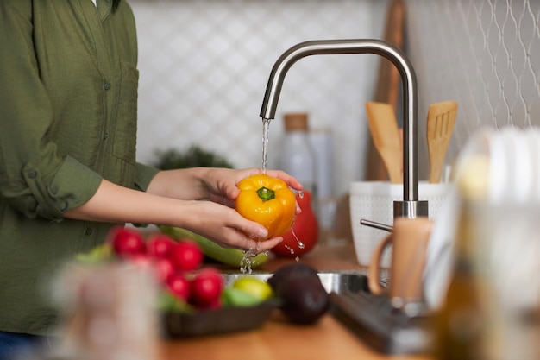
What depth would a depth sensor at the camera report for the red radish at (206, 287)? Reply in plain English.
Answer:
I'd estimate 1.17 metres.
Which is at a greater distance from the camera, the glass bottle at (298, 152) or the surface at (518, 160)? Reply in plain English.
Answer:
The glass bottle at (298, 152) is more distant.
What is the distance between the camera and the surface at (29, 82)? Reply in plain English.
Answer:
The surface at (29, 82) sits about 1.47 metres away.
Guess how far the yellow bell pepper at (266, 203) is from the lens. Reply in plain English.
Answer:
It's roughly 1.55 metres from the lens.
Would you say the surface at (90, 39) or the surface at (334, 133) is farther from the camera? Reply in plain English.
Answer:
That's the surface at (334, 133).
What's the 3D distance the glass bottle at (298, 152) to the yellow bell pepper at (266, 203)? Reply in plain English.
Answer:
Roughly 0.79 metres.
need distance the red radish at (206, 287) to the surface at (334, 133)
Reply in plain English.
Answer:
Approximately 1.37 metres.
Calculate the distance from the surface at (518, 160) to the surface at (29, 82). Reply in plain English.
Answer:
My estimate is 0.68 metres.
